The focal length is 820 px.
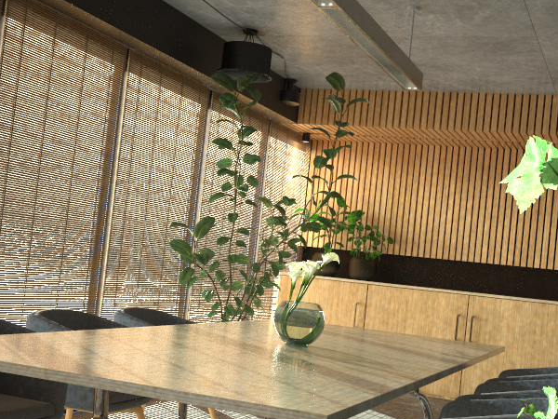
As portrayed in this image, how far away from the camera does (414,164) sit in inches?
414

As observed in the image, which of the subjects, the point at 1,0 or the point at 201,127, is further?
the point at 201,127

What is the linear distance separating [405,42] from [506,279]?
3.89 metres

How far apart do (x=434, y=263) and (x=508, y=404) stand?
693cm

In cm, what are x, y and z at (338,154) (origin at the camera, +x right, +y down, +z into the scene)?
(80, -73, 1095)

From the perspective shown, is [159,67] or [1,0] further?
[159,67]

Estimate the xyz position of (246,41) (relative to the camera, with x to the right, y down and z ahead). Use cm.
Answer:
(-28, -151, 751)

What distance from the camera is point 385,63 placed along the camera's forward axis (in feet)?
19.5

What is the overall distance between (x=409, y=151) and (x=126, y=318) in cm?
567

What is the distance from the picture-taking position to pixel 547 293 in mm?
9849

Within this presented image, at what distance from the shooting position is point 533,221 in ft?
32.2

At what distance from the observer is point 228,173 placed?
26.7 feet

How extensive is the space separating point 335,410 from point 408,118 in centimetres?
709

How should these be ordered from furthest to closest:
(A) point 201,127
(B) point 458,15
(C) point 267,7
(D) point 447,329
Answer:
1. (D) point 447,329
2. (A) point 201,127
3. (C) point 267,7
4. (B) point 458,15

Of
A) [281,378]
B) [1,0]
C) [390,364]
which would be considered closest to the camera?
[281,378]

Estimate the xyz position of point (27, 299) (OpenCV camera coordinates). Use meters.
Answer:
(-1.85, 0.66, 6.21)

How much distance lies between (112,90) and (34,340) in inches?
142

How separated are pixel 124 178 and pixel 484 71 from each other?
3.68 metres

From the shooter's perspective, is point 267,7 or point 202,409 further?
point 202,409

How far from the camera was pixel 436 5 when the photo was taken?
6.39 m

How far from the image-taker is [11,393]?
462cm

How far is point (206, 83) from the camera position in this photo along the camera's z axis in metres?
8.24

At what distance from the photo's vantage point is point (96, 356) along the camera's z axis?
134 inches
